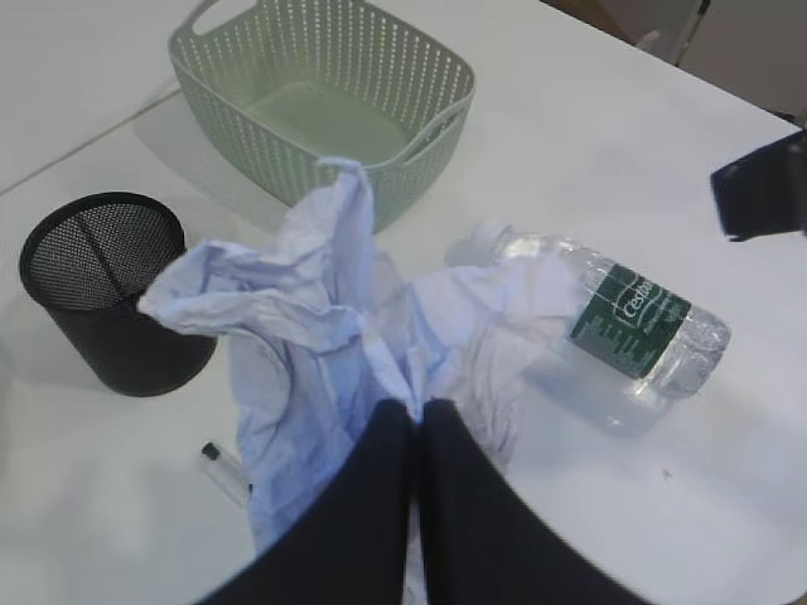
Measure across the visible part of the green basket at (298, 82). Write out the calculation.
Real size ≈ 22.5 cm
Opposite edges: (184, 22), (442, 167)
Apparent size = √((442 - 184)² + (167 - 22)²) = 296 px
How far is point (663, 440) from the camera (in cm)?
39.9
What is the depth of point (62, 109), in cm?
53.6
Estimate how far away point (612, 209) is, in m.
0.509
